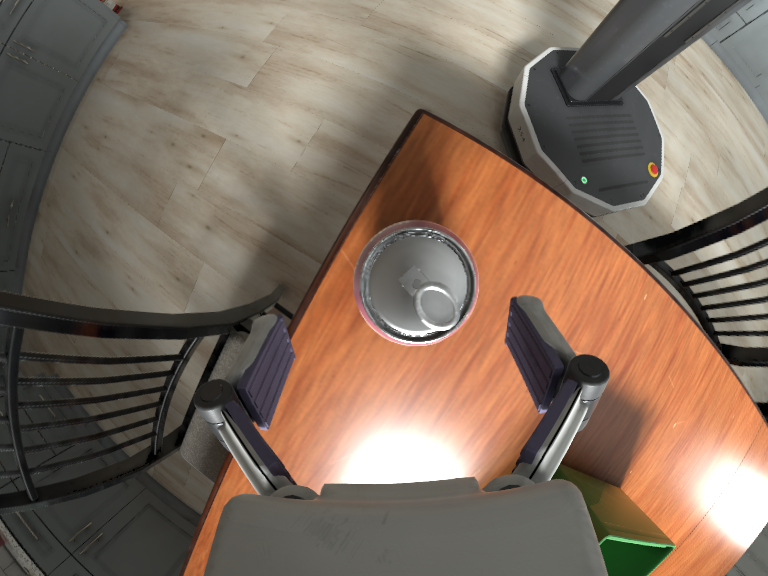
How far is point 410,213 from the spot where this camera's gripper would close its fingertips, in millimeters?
146

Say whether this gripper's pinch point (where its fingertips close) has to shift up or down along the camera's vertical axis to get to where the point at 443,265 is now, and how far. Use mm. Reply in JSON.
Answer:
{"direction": "up", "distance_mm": 28}

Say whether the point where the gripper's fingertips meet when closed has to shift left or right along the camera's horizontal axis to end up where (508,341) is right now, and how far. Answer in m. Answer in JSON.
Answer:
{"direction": "right", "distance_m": 0.048}

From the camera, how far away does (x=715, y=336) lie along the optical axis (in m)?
0.449

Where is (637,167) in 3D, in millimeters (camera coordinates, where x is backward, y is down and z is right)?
(-702, -366, 770)

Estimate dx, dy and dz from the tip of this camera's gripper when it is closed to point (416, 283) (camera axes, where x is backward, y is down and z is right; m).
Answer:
(-0.013, -0.020, 0.009)

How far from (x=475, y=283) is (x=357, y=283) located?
0.188ft

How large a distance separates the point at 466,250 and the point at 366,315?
0.195ft

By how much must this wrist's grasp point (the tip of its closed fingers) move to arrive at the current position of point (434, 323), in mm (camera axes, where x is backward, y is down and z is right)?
(-13, -1, 18)

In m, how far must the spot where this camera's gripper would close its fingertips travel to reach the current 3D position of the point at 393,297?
0.020

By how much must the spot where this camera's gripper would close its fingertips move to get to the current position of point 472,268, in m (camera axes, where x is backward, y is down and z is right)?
(-0.009, -0.027, 0.035)

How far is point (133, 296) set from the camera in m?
1.089

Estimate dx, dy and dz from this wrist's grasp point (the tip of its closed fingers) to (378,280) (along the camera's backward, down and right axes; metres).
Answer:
(-0.015, -0.021, -0.008)

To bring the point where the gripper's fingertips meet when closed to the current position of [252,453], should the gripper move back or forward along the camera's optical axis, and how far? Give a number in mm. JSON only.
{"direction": "back", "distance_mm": 63}

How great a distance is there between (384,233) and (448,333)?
0.058 m

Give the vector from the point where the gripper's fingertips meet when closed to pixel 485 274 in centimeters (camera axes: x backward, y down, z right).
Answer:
(-12.2, -2.9, 7.9)

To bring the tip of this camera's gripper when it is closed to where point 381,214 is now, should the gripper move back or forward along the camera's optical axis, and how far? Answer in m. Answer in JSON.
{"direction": "forward", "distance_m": 0.124}

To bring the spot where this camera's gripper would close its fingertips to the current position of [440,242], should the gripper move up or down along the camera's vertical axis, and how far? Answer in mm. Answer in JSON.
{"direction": "up", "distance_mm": 39}

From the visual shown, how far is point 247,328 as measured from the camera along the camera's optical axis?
62.0 centimetres

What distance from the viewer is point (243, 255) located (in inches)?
41.14
